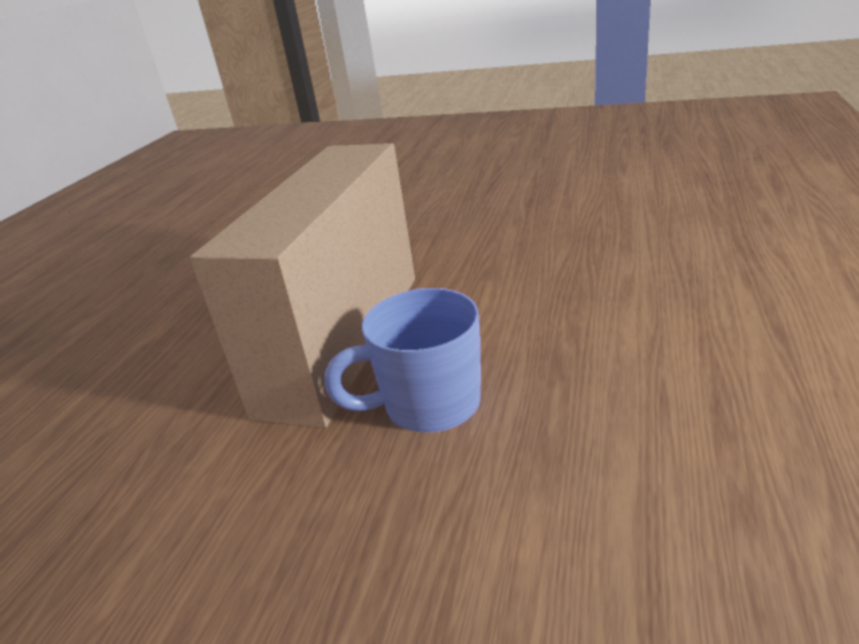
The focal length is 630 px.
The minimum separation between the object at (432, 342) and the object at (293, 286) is 1 centimetre.
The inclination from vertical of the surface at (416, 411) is 5°.
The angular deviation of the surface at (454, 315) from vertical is 3°.
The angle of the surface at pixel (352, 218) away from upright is 0°.
